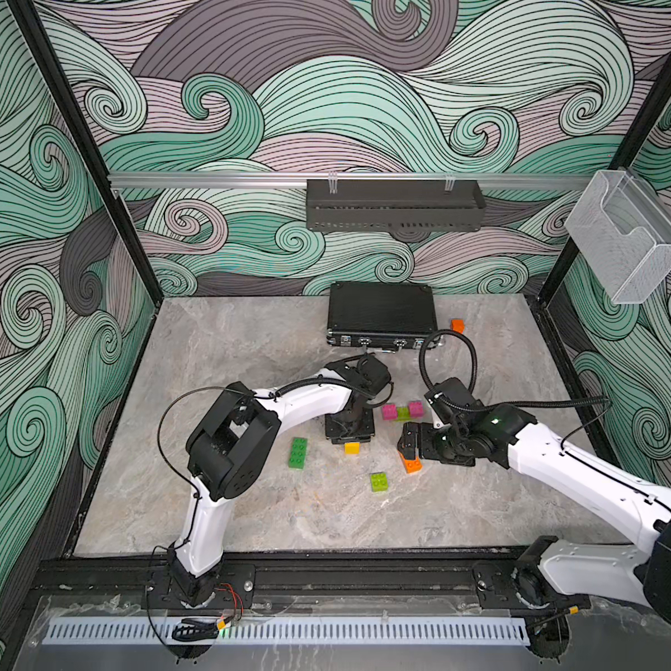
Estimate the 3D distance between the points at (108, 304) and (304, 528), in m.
0.72
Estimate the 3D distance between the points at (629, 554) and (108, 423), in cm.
106.0
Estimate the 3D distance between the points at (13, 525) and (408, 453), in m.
0.71
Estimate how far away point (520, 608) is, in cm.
72.6
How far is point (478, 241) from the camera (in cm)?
113.2
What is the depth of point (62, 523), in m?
0.84
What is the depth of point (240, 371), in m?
1.07
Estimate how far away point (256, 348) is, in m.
1.12
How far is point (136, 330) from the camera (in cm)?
115.8
